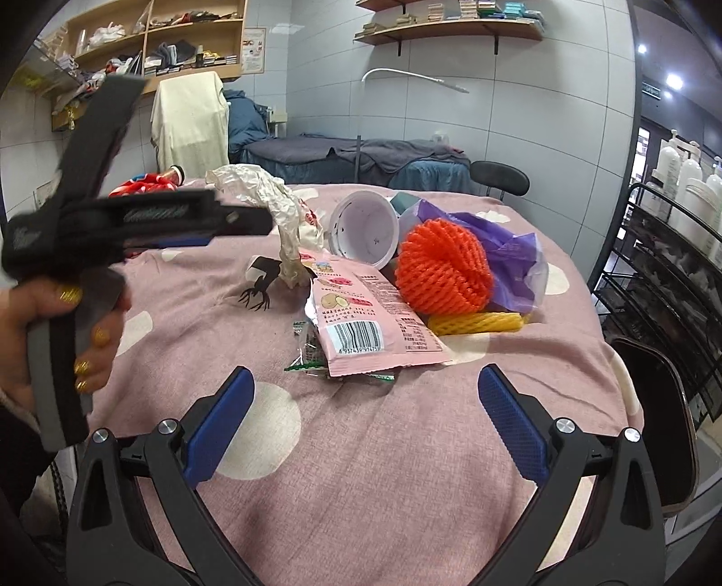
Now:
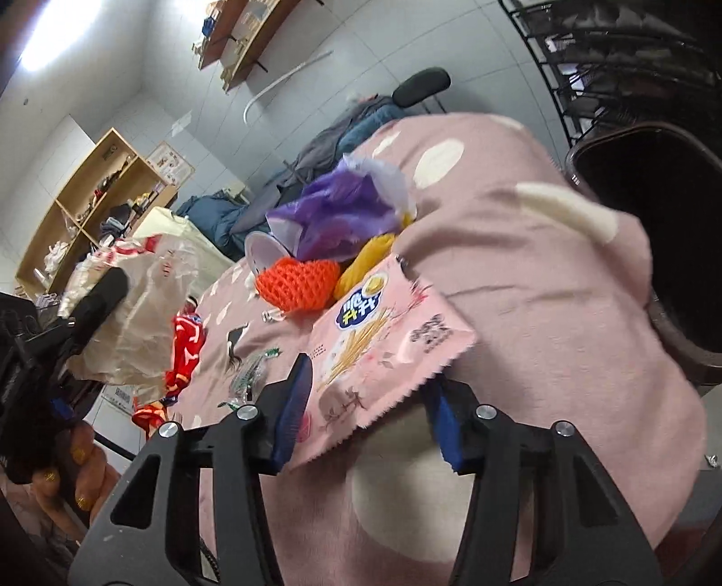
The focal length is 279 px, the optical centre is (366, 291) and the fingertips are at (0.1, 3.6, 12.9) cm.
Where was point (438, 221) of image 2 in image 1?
[575, 342]
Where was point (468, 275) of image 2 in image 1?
[571, 386]
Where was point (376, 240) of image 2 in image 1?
[518, 315]
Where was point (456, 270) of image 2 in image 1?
[564, 378]
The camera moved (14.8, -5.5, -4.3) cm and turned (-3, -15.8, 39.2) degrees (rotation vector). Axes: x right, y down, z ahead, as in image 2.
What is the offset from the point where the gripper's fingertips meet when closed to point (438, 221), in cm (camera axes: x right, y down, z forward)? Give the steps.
Same point in image 1: (575, 342)
Lens distortion: too large to triangulate
Depth by eye ≈ 17.1 cm
Right of the camera ≈ 4.7 cm
Down from the camera ≈ -4.5 cm
Offset = (right, down, depth) - fingertips = (4.7, -4.5, 17.1) - (0.1, 3.6, 12.9) = (4.6, -8.1, 4.2) cm
Would closing now pinch that exact spot? no
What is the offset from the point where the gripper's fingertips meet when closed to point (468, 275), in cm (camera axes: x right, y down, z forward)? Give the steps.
Same point in image 1: (571, 386)
Lens distortion: too large to triangulate
Depth by eye ≈ 14.2 cm
Right of the camera ≈ 5.5 cm
Down from the camera ≈ -0.9 cm
Offset = (right, down, depth) - fingertips = (5.5, -0.9, 14.2) - (0.1, 3.6, 12.9) = (5.4, -4.5, 1.3) cm
Would closing now pinch that exact spot? no
